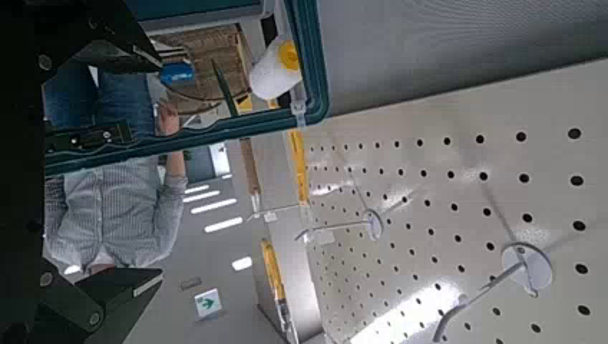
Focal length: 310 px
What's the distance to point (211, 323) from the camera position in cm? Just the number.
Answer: 303.5
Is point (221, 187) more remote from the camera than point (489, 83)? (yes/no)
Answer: yes
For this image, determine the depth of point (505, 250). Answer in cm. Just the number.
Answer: 23.4
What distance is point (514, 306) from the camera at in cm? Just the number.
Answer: 24.0
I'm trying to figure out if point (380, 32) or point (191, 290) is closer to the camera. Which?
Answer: point (380, 32)
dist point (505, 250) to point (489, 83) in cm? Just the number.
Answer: 12.4
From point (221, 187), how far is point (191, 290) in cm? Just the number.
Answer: 144.8
